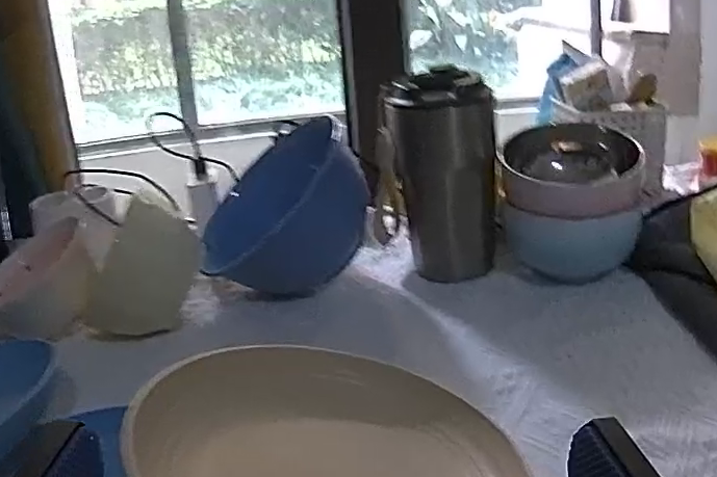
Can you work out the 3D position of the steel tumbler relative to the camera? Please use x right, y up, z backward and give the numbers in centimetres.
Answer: [8.6, 4.7, -49.9]
